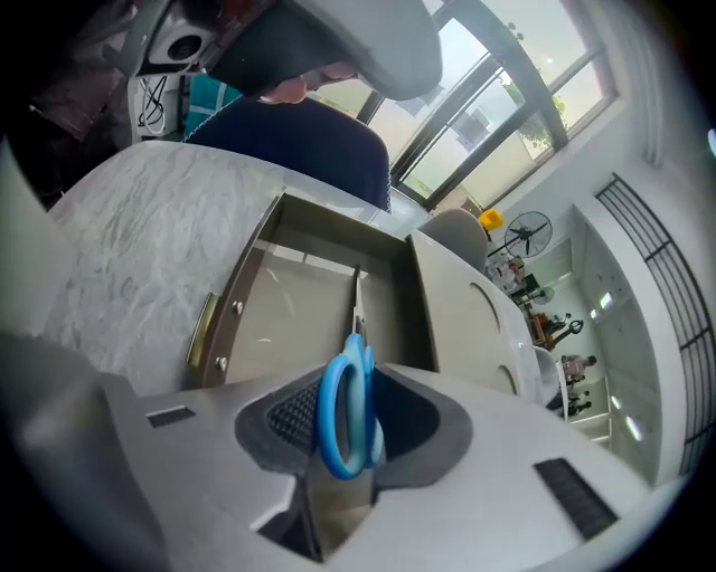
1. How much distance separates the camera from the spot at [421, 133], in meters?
1.572
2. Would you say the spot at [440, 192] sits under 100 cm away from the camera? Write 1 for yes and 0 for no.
0
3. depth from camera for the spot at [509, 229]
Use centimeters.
175.6
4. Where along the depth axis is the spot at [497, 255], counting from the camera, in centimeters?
258.3
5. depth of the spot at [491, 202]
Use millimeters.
2303
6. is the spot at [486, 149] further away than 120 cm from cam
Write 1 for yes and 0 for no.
1
